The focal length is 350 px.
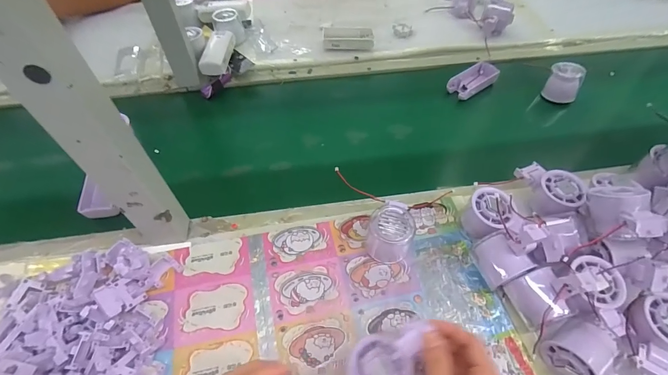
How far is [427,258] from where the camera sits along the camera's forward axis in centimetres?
44.8

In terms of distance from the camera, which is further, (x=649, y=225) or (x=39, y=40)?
(x=649, y=225)

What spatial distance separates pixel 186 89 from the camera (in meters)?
0.654

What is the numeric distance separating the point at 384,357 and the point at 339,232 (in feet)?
0.586

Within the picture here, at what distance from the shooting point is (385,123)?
612 mm

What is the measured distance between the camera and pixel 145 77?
0.647 meters

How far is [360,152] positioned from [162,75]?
0.407 metres

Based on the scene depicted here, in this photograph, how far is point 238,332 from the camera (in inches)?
15.44

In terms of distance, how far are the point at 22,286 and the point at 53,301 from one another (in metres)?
0.053

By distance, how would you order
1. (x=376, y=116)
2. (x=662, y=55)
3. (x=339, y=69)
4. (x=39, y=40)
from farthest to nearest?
(x=662, y=55) > (x=339, y=69) > (x=376, y=116) > (x=39, y=40)

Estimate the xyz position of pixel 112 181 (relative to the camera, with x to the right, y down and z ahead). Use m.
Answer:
(-0.216, -0.006, 0.337)

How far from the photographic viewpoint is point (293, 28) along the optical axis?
0.761 m

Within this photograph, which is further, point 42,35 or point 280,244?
point 280,244

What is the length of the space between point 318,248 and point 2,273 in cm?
37.3

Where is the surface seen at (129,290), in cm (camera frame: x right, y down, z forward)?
(-23.4, 11.8, 39.5)

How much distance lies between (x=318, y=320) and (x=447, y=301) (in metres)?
0.157

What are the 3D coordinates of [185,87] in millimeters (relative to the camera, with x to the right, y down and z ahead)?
(-279, -188, 647)

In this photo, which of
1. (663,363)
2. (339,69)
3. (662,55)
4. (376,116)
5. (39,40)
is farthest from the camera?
(662,55)

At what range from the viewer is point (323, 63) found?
0.697 metres

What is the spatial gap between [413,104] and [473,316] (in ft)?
1.258

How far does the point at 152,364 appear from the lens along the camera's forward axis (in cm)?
37.1

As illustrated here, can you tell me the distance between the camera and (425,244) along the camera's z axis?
0.460 metres

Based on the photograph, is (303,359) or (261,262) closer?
(303,359)
